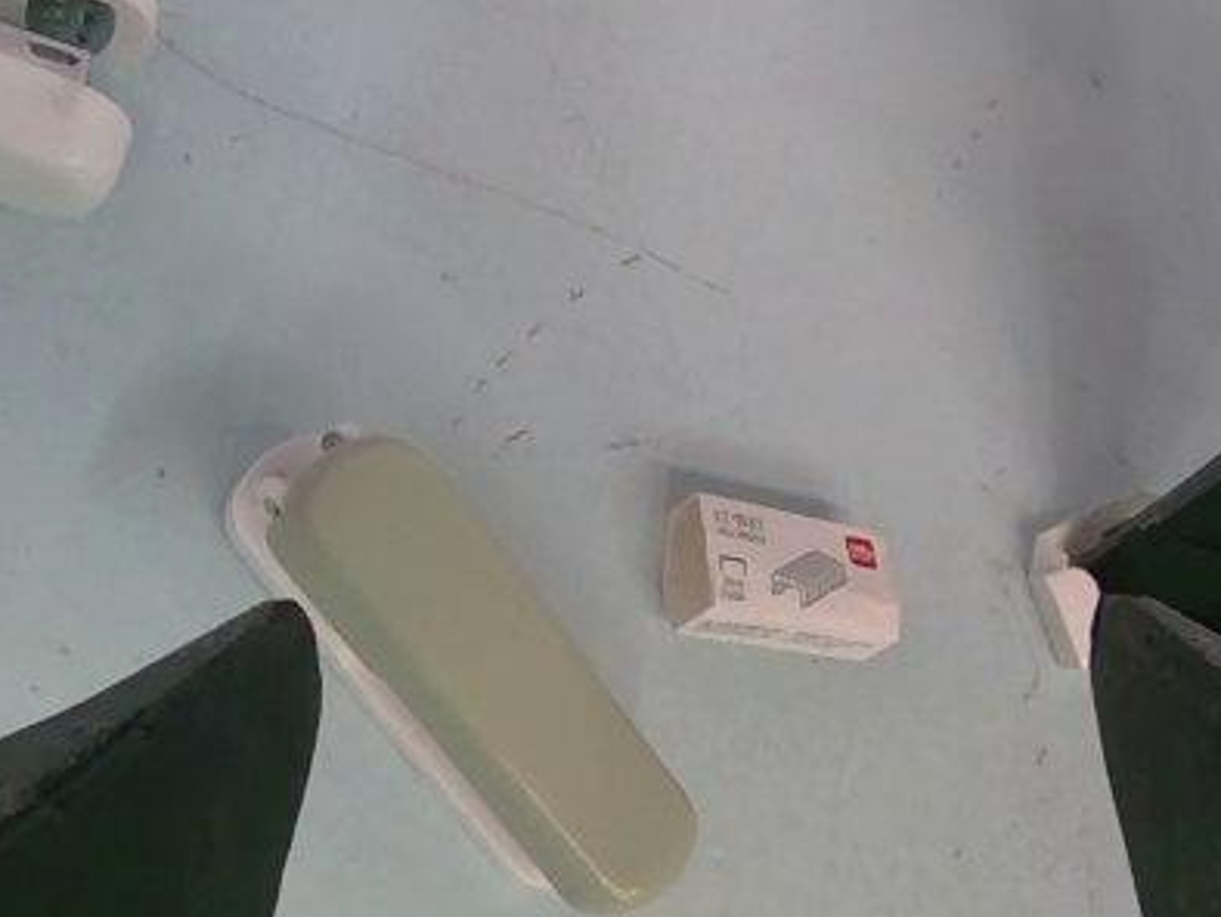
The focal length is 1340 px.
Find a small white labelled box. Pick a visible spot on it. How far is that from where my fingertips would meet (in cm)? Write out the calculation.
Where the fingertips would meet: at (702, 634), depth ≈ 14.9 cm
Small white labelled box: at (779, 577), depth ≈ 30.5 cm
Ahead = object depth − fingertip depth = 30.5 − 14.9 = 15.6 cm
Right of the fingertips ≈ 1.6 cm
Down from the fingertips ≈ 0.6 cm
Distance = √(ahead² + right² + down²) = √(15.6² + 1.6² + 0.6²) = 15.7 cm
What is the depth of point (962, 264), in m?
0.40
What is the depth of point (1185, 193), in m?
0.47
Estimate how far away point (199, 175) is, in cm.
27.3
